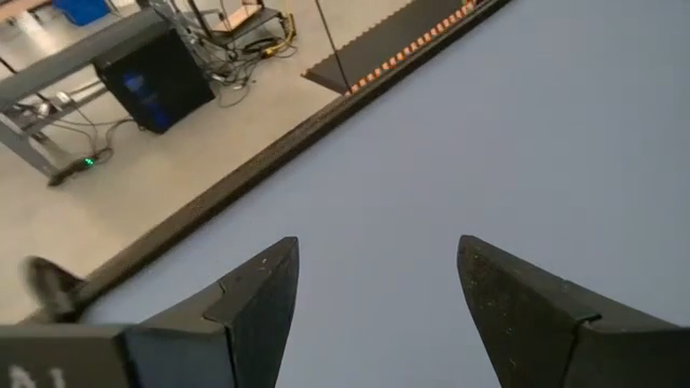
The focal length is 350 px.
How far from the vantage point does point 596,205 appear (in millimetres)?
316

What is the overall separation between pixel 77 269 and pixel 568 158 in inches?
77.14

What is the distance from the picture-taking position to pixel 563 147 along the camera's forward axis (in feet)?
1.205

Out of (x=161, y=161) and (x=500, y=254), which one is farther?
(x=161, y=161)

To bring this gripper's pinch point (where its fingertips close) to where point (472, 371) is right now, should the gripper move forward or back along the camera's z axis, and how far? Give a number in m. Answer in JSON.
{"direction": "forward", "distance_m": 0.144}

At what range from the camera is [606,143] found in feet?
1.174

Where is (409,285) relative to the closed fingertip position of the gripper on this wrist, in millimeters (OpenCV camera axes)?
(44, 58, 198)

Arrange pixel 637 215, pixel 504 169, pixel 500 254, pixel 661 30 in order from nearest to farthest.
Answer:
pixel 500 254 < pixel 637 215 < pixel 504 169 < pixel 661 30

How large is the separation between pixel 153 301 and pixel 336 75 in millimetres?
1971

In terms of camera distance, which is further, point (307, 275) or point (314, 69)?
point (314, 69)

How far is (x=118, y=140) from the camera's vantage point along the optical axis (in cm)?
221.4

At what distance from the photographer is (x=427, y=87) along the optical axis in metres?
0.483

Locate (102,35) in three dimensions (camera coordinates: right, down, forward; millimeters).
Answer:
(-1385, -920, 1955)

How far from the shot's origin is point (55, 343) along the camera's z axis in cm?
3.5

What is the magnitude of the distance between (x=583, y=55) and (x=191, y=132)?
207.3 cm

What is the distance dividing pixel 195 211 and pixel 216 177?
4.851ft

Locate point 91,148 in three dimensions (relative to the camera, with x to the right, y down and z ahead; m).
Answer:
(-1.634, -0.314, 2.201)

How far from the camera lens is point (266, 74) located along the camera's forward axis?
232.4 cm

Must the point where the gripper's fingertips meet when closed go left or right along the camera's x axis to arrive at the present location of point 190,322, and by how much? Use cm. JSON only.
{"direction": "left", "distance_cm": 3.6}

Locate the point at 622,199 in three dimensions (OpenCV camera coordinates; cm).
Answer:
(25.0, 0.2, 31.4)

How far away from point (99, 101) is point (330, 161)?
2.947 m

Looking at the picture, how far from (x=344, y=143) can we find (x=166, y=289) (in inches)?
10.25

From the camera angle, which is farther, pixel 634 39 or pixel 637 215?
pixel 634 39

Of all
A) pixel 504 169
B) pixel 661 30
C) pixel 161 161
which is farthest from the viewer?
pixel 161 161

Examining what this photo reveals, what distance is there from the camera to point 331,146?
44.7 centimetres

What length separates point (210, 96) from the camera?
2241 mm

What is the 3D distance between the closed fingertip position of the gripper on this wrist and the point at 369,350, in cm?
19.9
